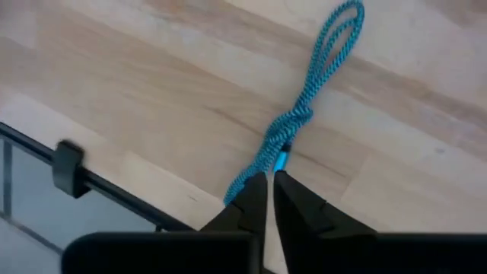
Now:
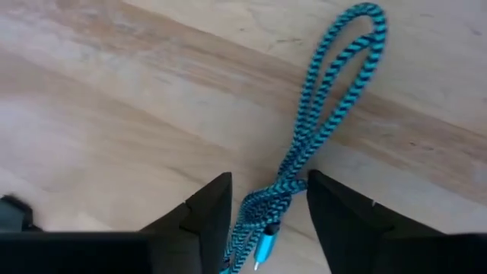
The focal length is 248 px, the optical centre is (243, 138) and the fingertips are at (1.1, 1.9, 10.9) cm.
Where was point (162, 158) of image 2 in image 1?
[205, 101]
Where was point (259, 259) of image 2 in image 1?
[277, 168]
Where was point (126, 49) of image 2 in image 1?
[191, 22]
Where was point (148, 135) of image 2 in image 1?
[197, 84]
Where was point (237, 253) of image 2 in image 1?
[265, 161]
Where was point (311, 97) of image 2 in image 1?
[319, 53]
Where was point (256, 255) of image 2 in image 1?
[274, 166]
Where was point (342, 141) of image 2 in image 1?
[337, 88]
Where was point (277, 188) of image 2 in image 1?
[294, 112]
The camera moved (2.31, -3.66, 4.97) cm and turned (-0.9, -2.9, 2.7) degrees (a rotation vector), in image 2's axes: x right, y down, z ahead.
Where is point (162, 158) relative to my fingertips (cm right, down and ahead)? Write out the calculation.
Match in image 1: (205, 101)
Lens distortion: small
Corrected for the turn = (205, 101) rotated by (0.9, 2.9, -2.7) degrees = (216, 99)
Disparity in y = 99 - 158 = -59 px
Pixels from centre = 99 - 138 = -39 px
Depth = (focal length · move down - pixels from centre · move ahead) / disparity = (248 · (-3.66) - (-39) · 4.97) / (-59) = (-907.68 - (-193.83)) / (-59) = -713.85 / (-59) = 12.1 cm
Right of the camera = (x - centre x) · depth / focal length = (162 - 243) · 12.1 / 248 = -4.0 cm
Down from the camera = (y - centre y) · depth / focal length = (158 - 138) · 12.1 / 248 = 1.0 cm
Offset = (right, down, depth) - fingertips = (-4.0, 1.0, 12.1) - (1.1, 1.9, 10.9) = (-5.1, -0.9, 1.2) cm
Would the fingertips close on that exact spot? no
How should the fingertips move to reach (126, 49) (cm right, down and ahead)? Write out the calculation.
Match in image 1: (191, 22)
Lens distortion: small
Corrected for the turn = (191, 22) rotated by (0.9, 2.9, -2.7) degrees = (198, 21)
Disparity in x = 198 - 126 = 72 px
Pixels from centre = 198 - 243 = -45 px
Depth = (focal length · move right - pixels from centre · move ahead) / disparity = (248 · 2.31 - (-45) · 4.97) / 72 = (572.88 - (-223.65)) / 72 = 796.53 / 72 = 11.1 cm
Right of the camera = (x - centre x) · depth / focal length = (126 - 243) · 11.1 / 248 = -5.2 cm
Down from the camera = (y - centre y) · depth / focal length = (49 - 138) · 11.1 / 248 = -4.0 cm
Offset = (right, down, depth) - fingertips = (-5.2, -4.0, 11.1) - (1.1, 1.9, 10.9) = (-6.3, -5.9, 0.2) cm
Would the fingertips close on that exact spot? no
